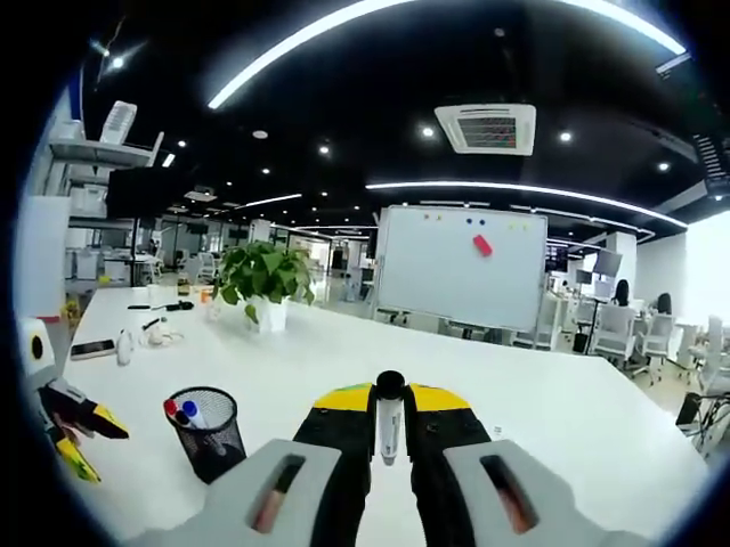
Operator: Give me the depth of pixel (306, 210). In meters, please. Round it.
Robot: 4.79
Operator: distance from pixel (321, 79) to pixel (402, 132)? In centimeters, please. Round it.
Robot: 127
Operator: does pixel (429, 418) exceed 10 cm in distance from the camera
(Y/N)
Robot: N
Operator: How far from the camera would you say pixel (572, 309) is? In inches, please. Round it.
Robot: 137
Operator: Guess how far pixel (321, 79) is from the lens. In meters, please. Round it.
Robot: 1.71
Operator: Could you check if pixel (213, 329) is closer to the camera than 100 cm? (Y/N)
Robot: Y
